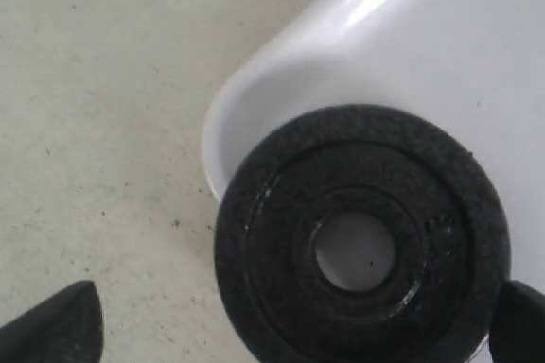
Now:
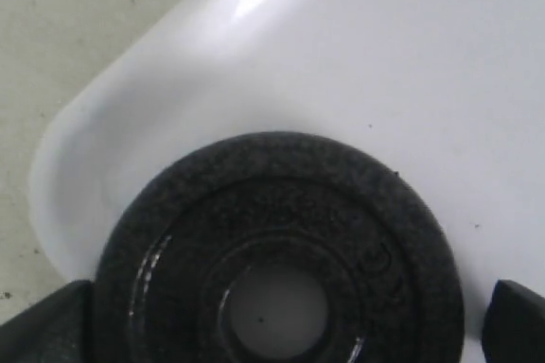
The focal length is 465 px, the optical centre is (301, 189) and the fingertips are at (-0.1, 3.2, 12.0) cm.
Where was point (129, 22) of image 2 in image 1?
[280, 9]
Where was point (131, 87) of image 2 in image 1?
[275, 66]
